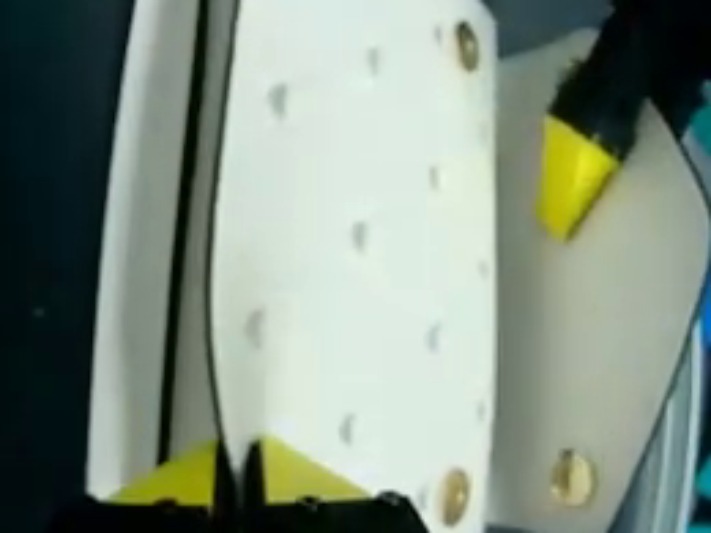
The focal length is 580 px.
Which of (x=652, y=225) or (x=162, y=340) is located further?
(x=652, y=225)

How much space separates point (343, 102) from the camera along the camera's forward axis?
5.33 inches

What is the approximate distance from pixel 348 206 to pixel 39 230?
2.93 inches

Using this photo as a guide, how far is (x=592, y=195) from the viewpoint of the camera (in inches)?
7.46

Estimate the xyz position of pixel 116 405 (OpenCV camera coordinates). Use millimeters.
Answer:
(-59, 36, 134)

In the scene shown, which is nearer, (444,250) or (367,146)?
(367,146)

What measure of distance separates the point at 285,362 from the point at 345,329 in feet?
0.067

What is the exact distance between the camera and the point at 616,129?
17.9 centimetres

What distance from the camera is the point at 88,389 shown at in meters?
0.130

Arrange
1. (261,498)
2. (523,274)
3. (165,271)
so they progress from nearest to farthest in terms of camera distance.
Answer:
(261,498) < (165,271) < (523,274)

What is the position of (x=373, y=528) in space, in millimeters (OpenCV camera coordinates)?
(4, 38, 80)

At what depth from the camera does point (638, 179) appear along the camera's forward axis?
0.178m

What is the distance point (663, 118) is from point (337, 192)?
121 millimetres

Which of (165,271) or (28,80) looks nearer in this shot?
(28,80)

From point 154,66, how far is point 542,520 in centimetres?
19.4

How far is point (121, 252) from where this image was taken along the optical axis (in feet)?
0.458

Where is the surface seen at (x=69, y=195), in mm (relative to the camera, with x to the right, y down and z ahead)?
(-70, -17, 130)

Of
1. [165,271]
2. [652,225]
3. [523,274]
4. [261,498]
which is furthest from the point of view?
[523,274]

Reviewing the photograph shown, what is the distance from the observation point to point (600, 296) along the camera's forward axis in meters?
0.184

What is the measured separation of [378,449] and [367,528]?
6.4 centimetres

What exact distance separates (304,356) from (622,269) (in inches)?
4.54

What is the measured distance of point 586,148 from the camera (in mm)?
180

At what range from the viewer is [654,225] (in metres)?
0.169
